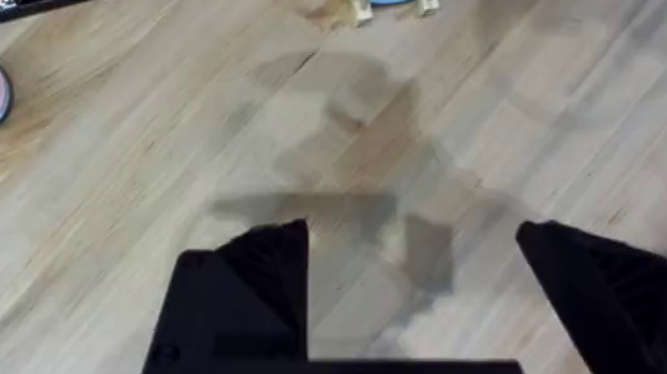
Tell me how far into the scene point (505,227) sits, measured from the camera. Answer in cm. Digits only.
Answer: 46.6
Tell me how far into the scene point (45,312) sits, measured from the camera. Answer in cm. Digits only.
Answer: 41.9
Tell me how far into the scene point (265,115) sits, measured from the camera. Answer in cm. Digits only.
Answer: 46.1
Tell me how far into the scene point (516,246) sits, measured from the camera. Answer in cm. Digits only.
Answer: 46.5
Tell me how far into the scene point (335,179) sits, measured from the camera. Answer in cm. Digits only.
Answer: 45.8
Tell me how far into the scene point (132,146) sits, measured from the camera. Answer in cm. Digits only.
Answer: 44.6
